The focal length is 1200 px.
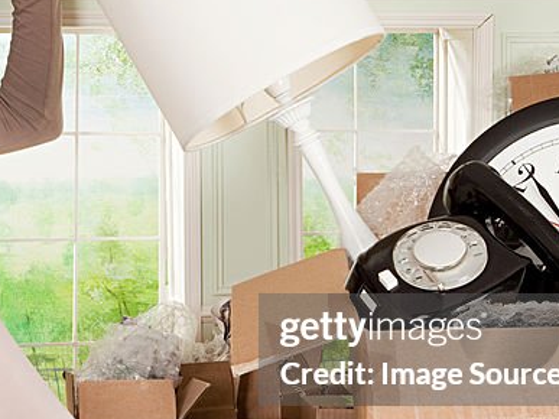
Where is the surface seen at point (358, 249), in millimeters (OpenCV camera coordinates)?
(156, 79, 2443)

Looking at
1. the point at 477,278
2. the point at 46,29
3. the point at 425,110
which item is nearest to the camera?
the point at 477,278

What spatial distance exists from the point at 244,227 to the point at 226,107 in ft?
2.45

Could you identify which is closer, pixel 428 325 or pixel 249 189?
pixel 428 325

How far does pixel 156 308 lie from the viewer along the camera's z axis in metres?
2.55

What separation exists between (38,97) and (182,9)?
0.55 metres

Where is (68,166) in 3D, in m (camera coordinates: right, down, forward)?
(-0.85, -0.17, 4.77)

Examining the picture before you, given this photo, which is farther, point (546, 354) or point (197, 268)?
point (197, 268)

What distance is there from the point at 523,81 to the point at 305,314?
1054 millimetres

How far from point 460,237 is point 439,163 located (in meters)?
0.48

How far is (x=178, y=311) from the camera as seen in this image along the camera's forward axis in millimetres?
2533

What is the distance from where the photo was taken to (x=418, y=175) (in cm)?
257

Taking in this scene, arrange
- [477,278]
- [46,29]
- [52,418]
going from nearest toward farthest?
[52,418] < [477,278] < [46,29]

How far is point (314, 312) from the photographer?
87.4 inches

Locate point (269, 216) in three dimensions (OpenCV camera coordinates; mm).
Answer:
(-26, 16, 2957)

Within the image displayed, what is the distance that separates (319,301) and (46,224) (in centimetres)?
269

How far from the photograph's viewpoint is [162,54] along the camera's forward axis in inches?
88.6

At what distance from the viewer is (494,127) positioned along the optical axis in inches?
101

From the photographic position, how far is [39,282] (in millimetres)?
4571

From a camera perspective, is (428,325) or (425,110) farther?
(425,110)

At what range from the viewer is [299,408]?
232 centimetres

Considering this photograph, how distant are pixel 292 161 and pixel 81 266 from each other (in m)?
1.85

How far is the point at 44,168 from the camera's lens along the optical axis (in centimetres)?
465
